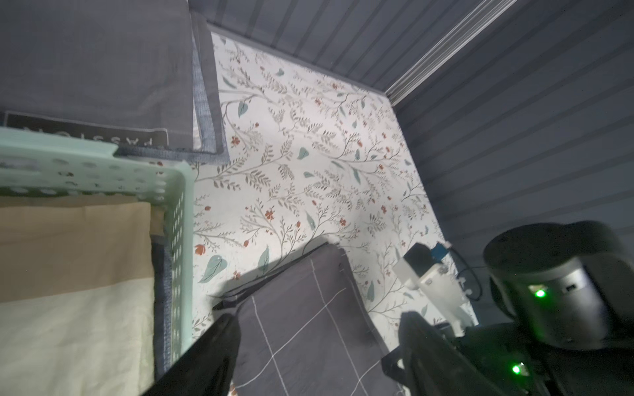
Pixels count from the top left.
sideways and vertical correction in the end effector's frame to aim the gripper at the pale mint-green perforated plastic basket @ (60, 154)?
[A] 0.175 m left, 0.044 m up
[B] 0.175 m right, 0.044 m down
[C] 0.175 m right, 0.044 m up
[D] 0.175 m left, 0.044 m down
A
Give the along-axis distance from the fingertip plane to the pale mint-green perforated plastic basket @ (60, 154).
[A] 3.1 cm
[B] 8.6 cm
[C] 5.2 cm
B
